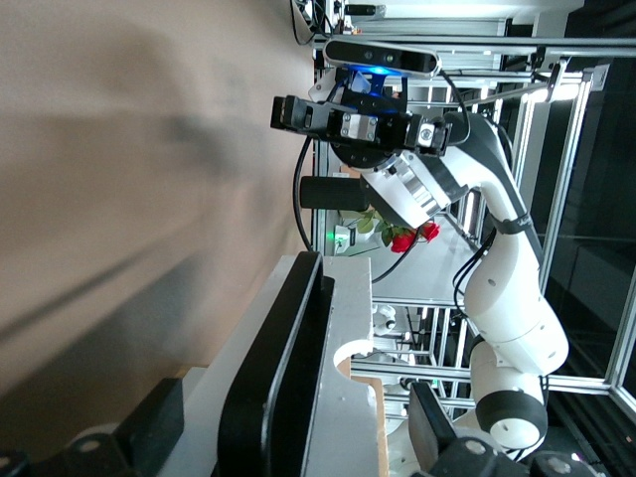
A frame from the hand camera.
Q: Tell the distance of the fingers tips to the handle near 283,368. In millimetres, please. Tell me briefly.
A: Roughly 21 mm.
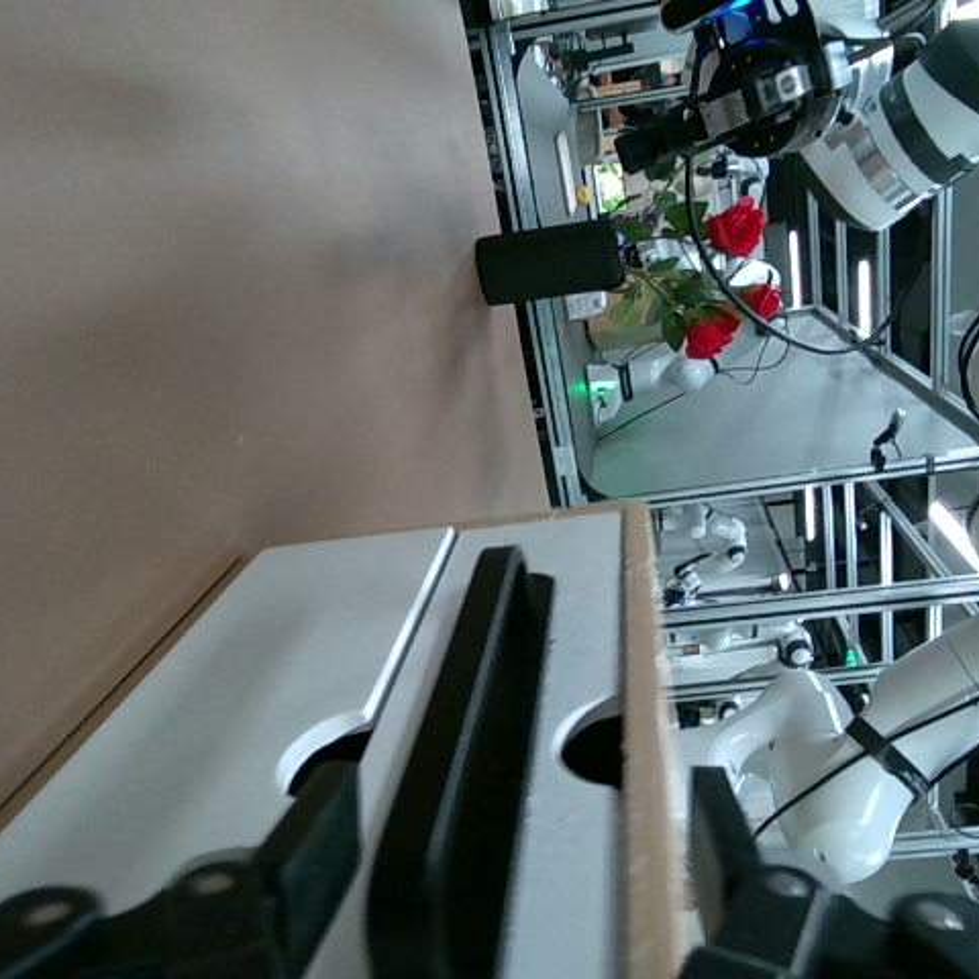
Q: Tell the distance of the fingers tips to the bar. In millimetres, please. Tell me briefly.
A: Roughly 29 mm.
